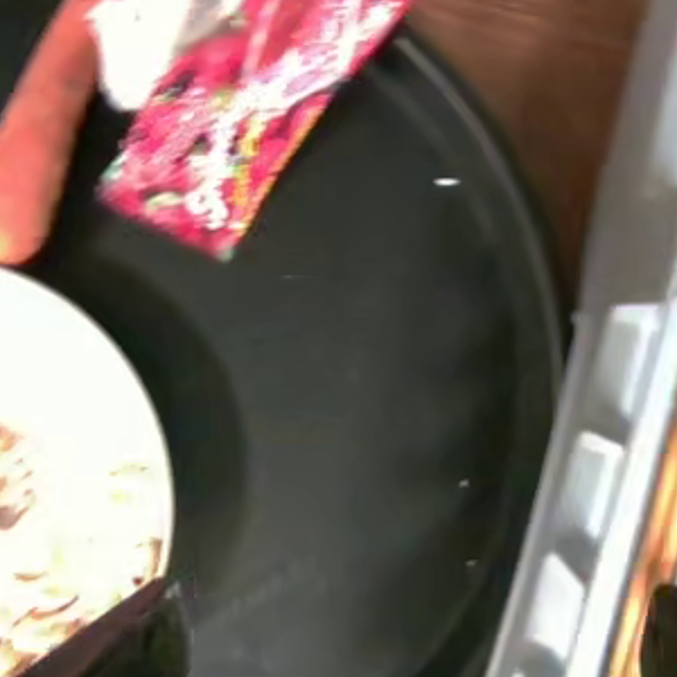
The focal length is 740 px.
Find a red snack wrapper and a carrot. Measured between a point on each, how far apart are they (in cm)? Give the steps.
Red snack wrapper: pixel (238, 104), depth ≈ 26.0 cm
Carrot: pixel (7, 204), depth ≈ 26.7 cm
Difference across the image ≈ 9.3 cm
Depth difference = 26.7 − 26.0 = 0.7 cm
Distance = √(difference across the image² + depth difference²) = √(9.3² + 0.7²) = 9.3 cm
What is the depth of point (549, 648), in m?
0.222
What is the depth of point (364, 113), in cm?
29.0
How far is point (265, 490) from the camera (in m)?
0.293
